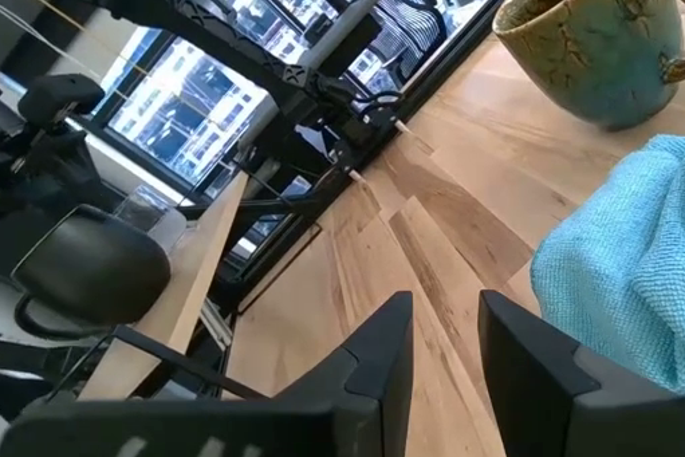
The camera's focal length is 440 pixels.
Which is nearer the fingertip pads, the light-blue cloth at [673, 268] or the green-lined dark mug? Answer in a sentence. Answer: The light-blue cloth, it's closer.
